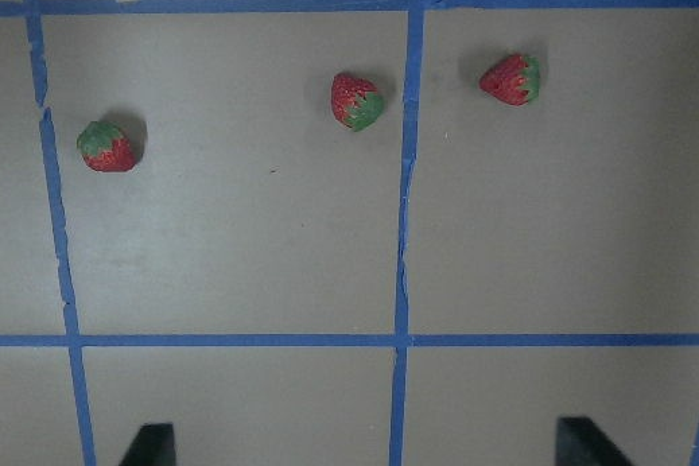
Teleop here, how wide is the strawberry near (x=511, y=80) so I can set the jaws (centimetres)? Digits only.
3.6
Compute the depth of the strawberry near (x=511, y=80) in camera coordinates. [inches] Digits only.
15.0
